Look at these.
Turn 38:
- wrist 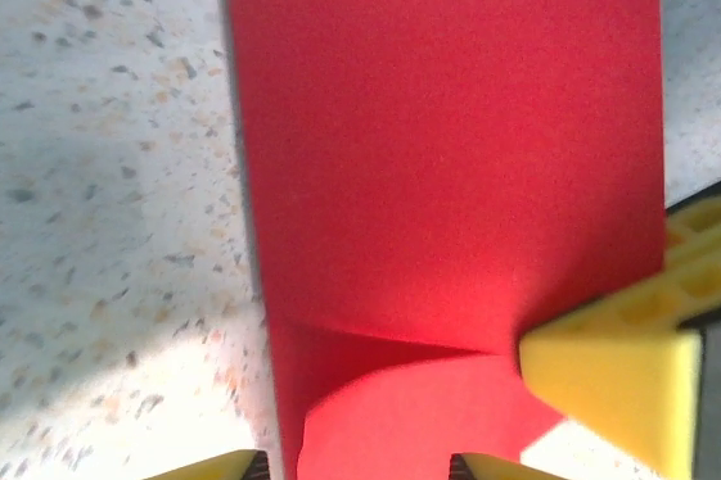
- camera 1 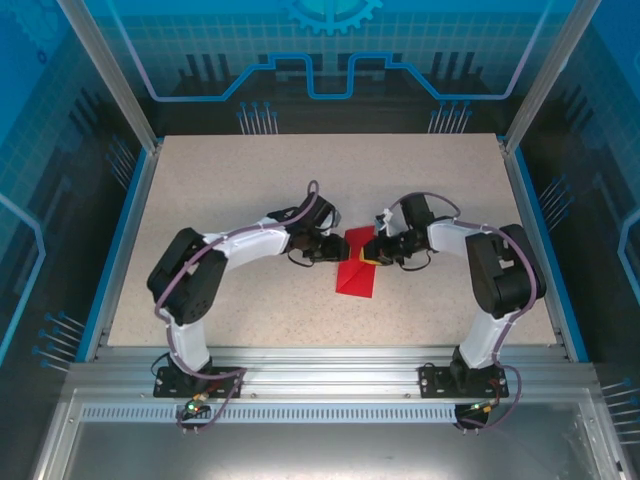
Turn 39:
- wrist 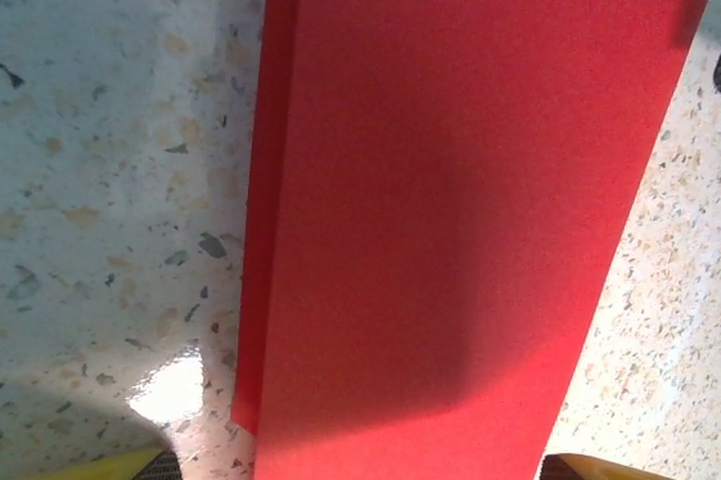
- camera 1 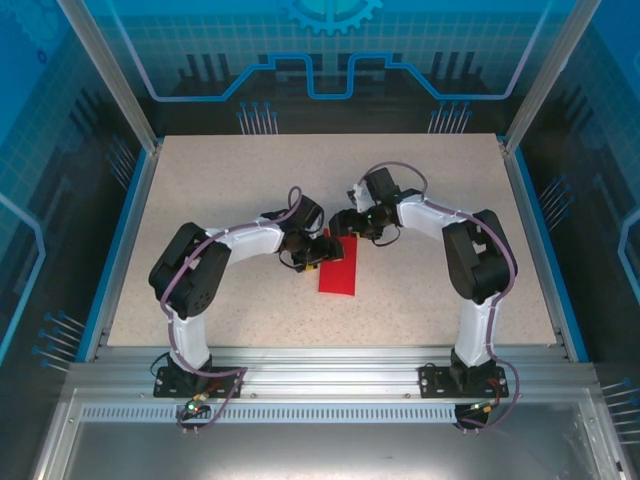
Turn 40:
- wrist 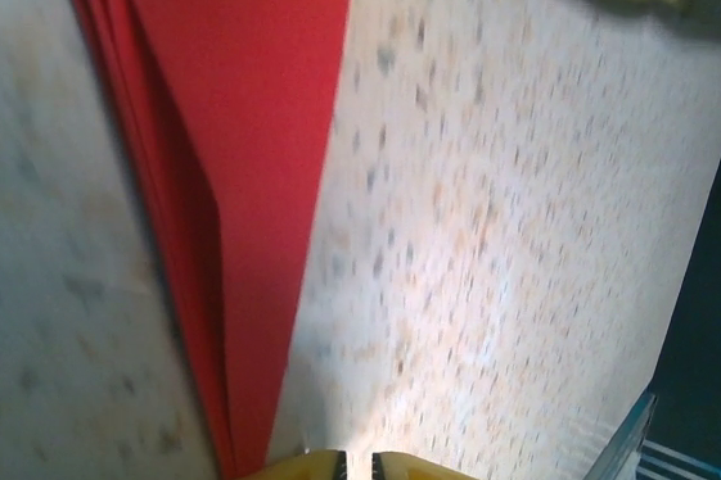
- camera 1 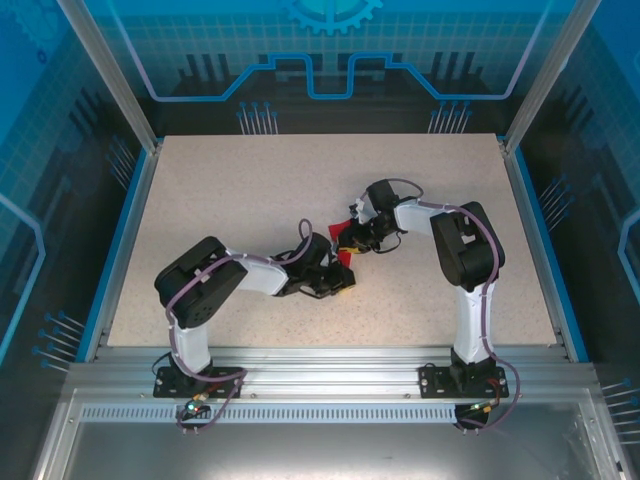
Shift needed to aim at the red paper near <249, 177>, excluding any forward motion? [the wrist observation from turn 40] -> 0.014 m to the left; 0.057 m up.
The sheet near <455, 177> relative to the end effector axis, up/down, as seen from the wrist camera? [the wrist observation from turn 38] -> 0.042 m up.
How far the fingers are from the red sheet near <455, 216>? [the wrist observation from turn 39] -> 0.051 m.
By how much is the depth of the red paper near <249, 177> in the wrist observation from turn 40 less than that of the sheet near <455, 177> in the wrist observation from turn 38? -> 0.060 m.
